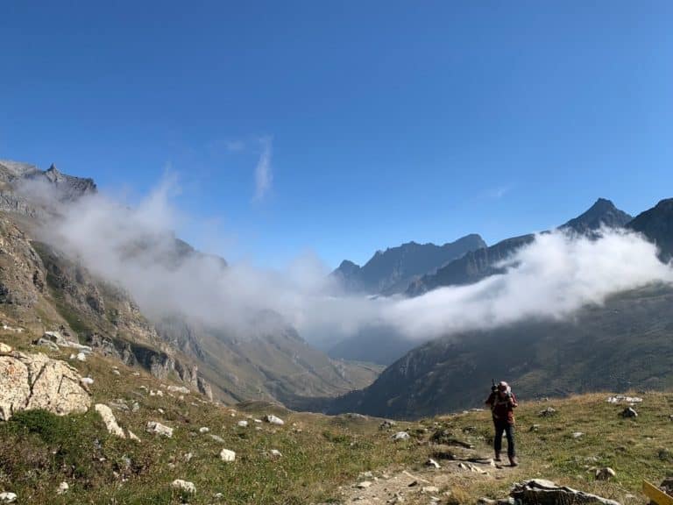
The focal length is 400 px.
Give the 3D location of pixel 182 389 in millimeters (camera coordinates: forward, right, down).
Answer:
(38562, -14847, 13240)

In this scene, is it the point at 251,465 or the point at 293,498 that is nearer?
the point at 293,498

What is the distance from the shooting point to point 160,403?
1080 inches

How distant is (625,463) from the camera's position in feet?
58.5

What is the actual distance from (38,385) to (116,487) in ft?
19.5

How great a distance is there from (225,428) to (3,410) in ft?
46.2

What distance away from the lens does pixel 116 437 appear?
1664 centimetres

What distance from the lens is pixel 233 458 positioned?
19.6m

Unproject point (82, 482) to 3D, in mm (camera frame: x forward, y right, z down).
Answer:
(13531, -8594, 7792)

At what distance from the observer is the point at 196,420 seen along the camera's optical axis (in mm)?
26656

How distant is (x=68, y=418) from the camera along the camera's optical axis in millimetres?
15789

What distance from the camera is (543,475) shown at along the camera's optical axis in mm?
16047

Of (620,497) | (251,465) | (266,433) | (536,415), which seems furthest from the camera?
(536,415)

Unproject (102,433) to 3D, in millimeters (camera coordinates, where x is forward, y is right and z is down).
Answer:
(16281, -9519, 7376)

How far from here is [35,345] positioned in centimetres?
2945

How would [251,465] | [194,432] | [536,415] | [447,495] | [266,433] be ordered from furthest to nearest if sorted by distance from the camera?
[536,415] → [266,433] → [194,432] → [251,465] → [447,495]

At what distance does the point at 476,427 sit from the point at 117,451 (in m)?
24.5

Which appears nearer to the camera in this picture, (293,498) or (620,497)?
(620,497)

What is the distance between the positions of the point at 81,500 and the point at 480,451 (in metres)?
20.2

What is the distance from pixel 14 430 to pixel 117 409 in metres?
8.10

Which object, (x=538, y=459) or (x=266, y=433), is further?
(x=266, y=433)

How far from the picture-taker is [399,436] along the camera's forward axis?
3084cm

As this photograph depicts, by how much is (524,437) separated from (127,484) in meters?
23.7
